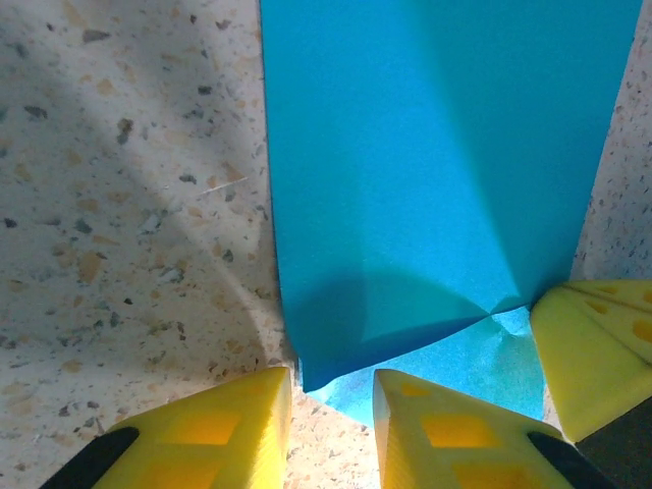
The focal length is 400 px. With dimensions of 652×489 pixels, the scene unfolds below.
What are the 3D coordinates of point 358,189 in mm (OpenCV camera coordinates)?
(7, -12, 88)

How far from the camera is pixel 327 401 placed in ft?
0.334

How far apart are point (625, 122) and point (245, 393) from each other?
0.134 meters

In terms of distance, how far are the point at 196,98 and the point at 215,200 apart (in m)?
0.018

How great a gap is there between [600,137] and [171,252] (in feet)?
0.407

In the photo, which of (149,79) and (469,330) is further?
(469,330)

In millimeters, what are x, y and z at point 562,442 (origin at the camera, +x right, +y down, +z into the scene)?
(37, 31, 61)

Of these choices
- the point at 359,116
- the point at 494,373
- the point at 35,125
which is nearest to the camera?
the point at 35,125

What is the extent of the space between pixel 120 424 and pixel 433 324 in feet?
0.259

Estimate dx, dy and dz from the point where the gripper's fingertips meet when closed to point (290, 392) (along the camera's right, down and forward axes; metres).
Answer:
(-0.010, 0.002, 0.004)

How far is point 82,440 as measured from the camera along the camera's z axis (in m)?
0.079

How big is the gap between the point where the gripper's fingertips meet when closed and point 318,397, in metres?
0.009

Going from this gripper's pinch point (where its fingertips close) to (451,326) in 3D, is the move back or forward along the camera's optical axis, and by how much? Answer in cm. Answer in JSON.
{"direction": "forward", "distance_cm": 2.1}

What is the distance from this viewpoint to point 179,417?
0.228 feet

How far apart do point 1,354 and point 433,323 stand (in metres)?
0.096

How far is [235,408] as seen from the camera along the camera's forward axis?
72mm

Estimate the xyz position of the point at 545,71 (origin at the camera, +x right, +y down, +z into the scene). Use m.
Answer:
(0.056, -0.044, 0.101)

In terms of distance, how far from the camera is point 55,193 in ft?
0.212

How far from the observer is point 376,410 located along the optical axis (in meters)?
0.096

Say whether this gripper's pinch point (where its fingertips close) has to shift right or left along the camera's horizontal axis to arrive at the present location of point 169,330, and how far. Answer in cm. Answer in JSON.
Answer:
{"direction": "left", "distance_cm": 3.3}

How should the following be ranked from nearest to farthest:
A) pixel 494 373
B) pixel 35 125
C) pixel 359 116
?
1. pixel 35 125
2. pixel 359 116
3. pixel 494 373

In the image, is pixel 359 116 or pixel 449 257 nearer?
pixel 359 116

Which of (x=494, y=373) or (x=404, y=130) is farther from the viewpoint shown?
(x=494, y=373)

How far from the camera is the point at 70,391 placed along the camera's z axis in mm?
75

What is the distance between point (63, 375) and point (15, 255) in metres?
0.025

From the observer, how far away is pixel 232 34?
69 millimetres

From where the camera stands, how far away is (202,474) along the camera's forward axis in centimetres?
5.8
